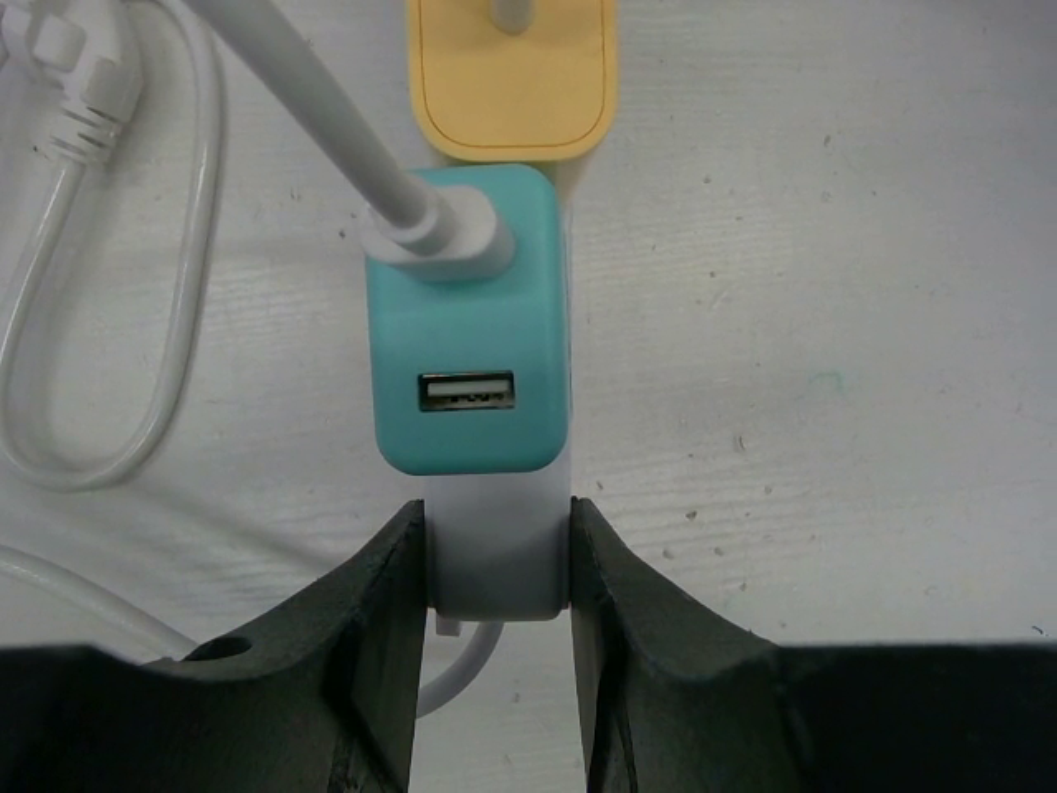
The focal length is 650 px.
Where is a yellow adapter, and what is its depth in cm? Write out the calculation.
Location: (512, 83)
Edge pixels: (410, 81), (618, 81)
Size in the image = 618 - 410 = 208 px
True size ≈ 3.7 cm
Distance = focal length · true size / size in the image = 650 · 3.7 / 208 = 11.6 cm
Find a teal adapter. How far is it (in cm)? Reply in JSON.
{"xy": [471, 314], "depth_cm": 10.3}
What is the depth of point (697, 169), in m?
0.211
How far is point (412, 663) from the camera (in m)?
0.118
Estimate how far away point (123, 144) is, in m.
0.192
